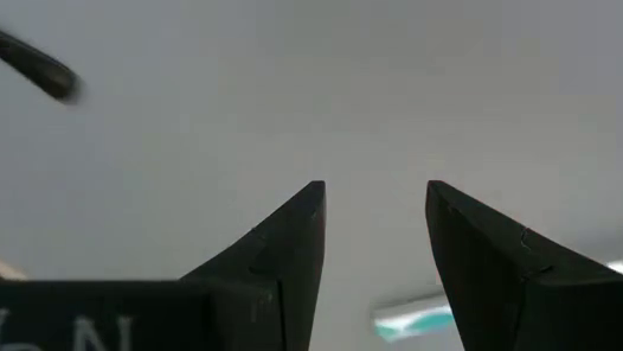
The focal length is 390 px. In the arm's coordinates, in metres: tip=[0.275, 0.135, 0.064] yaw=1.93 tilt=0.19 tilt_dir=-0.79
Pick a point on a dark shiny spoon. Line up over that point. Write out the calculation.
Dark shiny spoon: at (49, 74)
Spot straight below the gripper: (400, 111)
Gap right in the image ≈ -0.163 m
Gap up in the image ≈ 0.013 m
Image right, in the arm's axes = (cos(yaw), sin(yaw)) = (cos(1.93), sin(1.93)) = (-0.352, 0.936)
Image up, in the arm's axes = (-sin(yaw), cos(yaw)) = (-0.936, -0.352)
Move = gap right × image right + gap up × image up = -0.163 × (-0.352, 0.936) + 0.013 × (-0.936, -0.352) = (0.045, -0.157) m
Goal = tip + move = (0.275, 0.135) + (0.045, -0.157) = (0.320, -0.022) m
Distance to move = √(0.045² + (-0.157)²) = 0.163 m
Lined up to begin with (within 0.02 m)? 0.163 ≥ 0.02, so no
